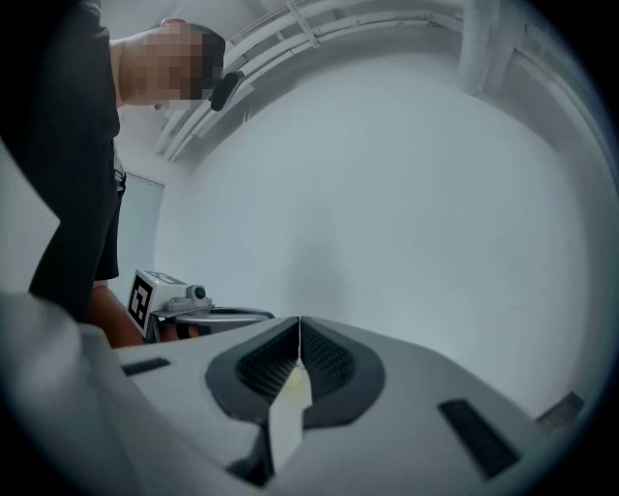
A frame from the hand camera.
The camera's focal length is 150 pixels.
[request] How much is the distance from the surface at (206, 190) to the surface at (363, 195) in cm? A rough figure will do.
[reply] 129
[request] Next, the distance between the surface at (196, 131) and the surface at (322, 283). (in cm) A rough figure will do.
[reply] 174
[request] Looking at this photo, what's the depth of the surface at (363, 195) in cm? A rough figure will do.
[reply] 55
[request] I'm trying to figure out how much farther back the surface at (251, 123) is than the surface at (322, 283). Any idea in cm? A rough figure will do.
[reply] 36
